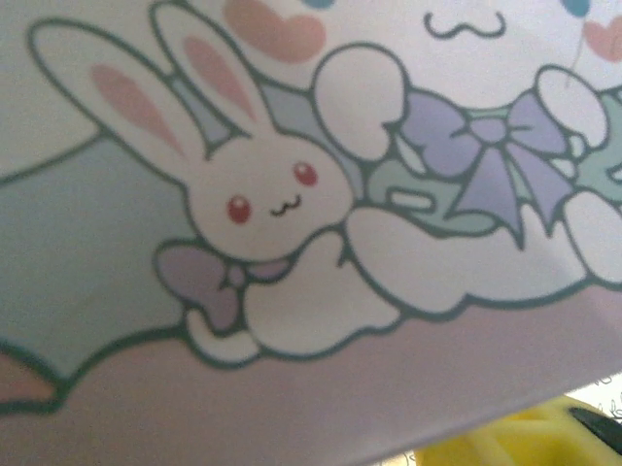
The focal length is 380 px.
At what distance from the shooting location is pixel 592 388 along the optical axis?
127 millimetres
